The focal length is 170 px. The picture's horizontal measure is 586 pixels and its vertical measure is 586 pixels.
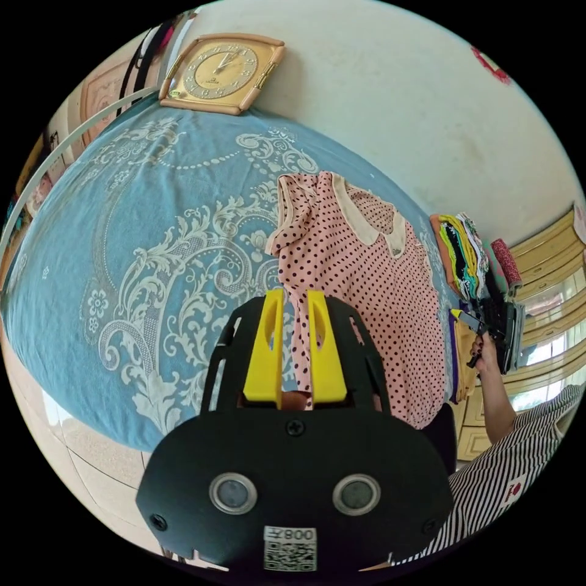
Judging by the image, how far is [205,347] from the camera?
21.4 centimetres

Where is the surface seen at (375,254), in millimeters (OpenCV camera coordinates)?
(223, -123, 435)

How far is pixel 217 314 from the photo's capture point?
23.4 centimetres

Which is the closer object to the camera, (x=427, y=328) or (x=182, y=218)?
(x=182, y=218)

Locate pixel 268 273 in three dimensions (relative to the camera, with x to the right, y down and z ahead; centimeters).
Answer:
(-4.5, -4.3, 28.9)

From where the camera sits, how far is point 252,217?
12.04 inches

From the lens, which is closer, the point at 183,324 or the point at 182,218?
the point at 183,324

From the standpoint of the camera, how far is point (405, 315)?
1.370 ft

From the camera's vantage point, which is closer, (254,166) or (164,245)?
(164,245)

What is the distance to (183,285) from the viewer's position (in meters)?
0.222

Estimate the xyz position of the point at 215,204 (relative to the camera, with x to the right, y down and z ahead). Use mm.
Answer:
(-152, -180, 279)

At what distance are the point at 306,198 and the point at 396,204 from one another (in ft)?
1.786

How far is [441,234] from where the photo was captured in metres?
0.741

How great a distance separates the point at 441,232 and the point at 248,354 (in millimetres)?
1180

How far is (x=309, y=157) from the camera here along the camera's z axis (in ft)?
1.484

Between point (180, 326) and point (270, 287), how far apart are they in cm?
15.2

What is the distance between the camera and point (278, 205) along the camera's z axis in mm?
339

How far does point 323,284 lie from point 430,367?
1.511 ft

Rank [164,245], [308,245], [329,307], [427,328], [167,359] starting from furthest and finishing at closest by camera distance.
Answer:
[427,328] > [308,245] > [164,245] > [167,359] > [329,307]

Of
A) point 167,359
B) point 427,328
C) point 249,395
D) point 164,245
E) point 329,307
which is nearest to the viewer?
point 249,395

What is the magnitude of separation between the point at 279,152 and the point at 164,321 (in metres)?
0.529

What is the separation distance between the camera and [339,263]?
14.52 inches

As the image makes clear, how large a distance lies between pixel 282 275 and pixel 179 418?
0.893 ft
